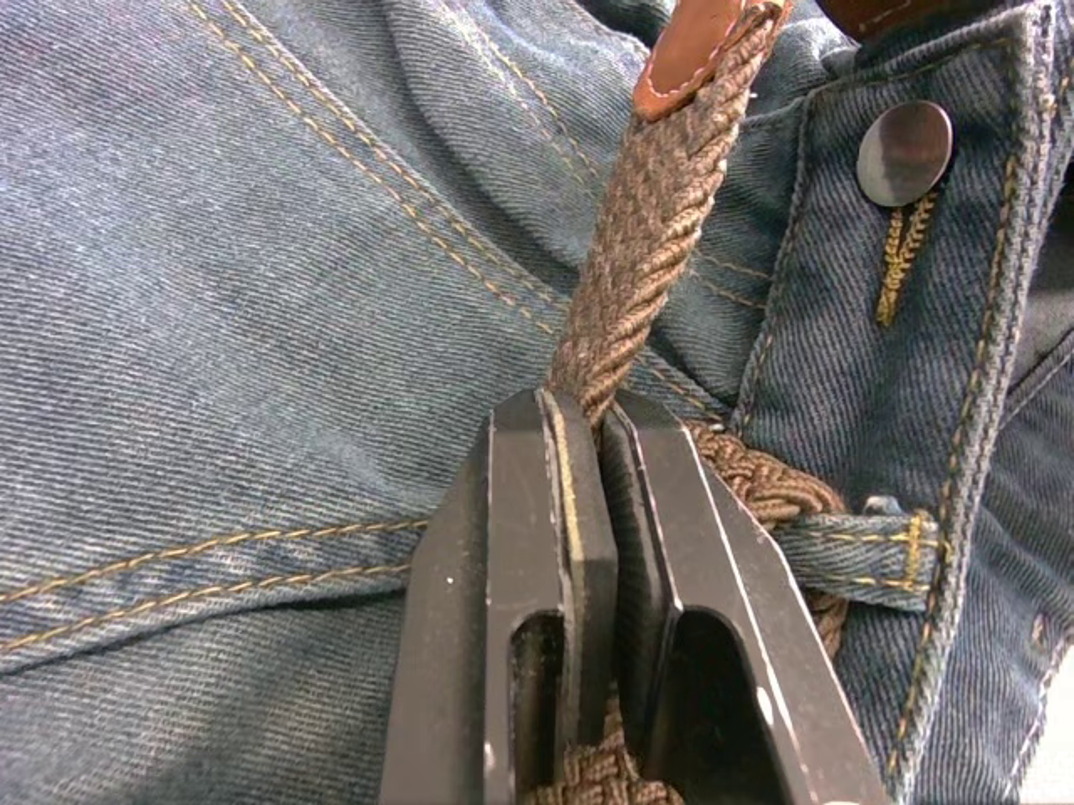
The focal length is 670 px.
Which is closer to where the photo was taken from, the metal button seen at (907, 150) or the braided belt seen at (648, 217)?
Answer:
the braided belt
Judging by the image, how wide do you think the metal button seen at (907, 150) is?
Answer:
0.016 meters
